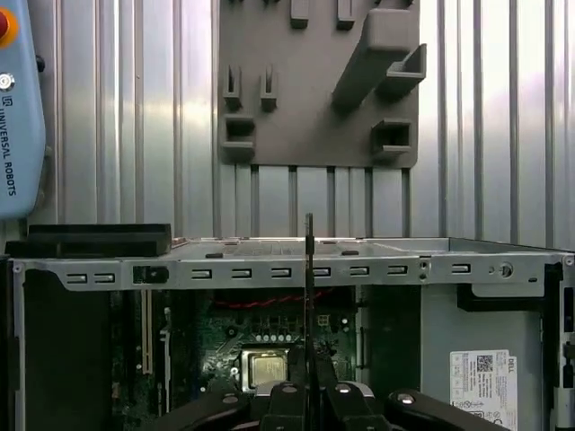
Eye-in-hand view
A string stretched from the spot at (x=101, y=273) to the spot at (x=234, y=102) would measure 21.8 centimetres.
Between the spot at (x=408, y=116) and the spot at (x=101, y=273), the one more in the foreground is the spot at (x=101, y=273).
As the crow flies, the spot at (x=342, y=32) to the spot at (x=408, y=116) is 10.9 centimetres.
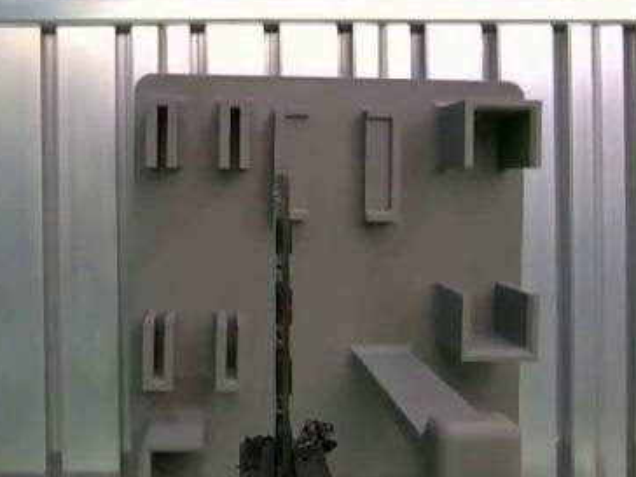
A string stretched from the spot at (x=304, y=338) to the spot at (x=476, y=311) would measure 9.1 centimetres.
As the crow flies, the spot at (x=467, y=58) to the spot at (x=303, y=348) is 17.8 centimetres.
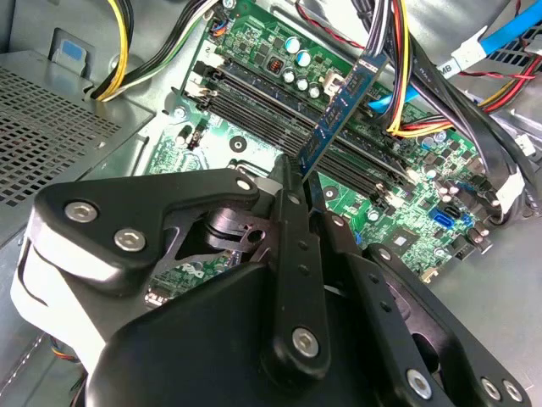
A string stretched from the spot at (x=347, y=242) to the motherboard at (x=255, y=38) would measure 14.0 centimetres.
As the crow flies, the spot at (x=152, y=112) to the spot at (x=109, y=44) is 4.8 centimetres.
